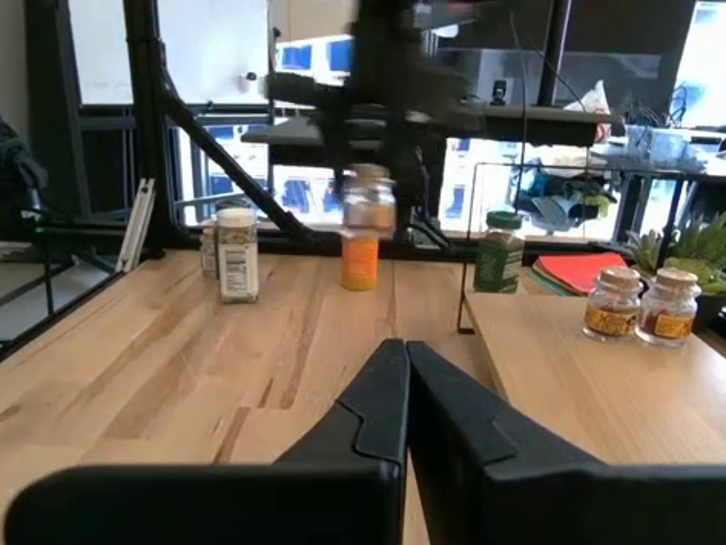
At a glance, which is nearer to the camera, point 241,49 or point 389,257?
point 389,257

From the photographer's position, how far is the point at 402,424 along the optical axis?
0.069 metres

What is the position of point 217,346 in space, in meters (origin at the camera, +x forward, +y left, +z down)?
(0.491, 0.145, 0.073)

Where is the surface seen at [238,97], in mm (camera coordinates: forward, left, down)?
(2997, 751, -1057)

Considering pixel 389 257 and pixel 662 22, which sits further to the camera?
pixel 662 22

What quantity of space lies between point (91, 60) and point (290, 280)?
7.047 feet

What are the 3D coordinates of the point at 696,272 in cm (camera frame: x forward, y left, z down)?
(53.1, -35.6, 0.0)

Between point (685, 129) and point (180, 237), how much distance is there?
90.06 inches

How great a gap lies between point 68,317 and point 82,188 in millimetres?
2221

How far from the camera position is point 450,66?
0.371m

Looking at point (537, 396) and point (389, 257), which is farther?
point (389, 257)

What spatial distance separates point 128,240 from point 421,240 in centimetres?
43.5

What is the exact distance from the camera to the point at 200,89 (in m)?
2.853

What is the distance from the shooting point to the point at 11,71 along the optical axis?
2429 millimetres

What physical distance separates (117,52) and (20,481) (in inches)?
95.88

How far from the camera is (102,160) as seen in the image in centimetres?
244.8

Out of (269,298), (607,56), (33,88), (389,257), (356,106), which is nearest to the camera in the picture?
(356,106)

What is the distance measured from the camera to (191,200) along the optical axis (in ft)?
2.582

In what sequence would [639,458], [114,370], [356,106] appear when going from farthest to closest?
[114,370] > [356,106] > [639,458]

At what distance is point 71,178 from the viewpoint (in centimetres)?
244.0

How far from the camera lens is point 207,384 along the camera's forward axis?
0.430 meters

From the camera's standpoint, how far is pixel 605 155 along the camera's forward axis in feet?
8.254

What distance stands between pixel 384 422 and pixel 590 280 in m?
0.660
